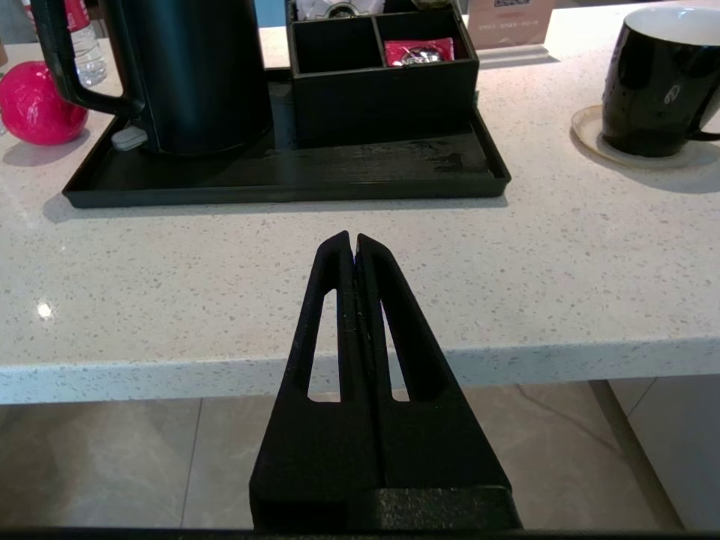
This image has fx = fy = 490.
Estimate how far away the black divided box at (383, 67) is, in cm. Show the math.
Physical span ≈ 16.5 cm
Edge pixels: (291, 73), (479, 61)
Apparent span = √((479 - 291)² + (73 - 61)²) = 188 px
Depth = focal length × physical span / apparent span = 490 × 16.5 / 188 = 43.0 cm
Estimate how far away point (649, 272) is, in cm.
31.7
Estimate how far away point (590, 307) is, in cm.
29.9
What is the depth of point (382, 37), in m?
0.486
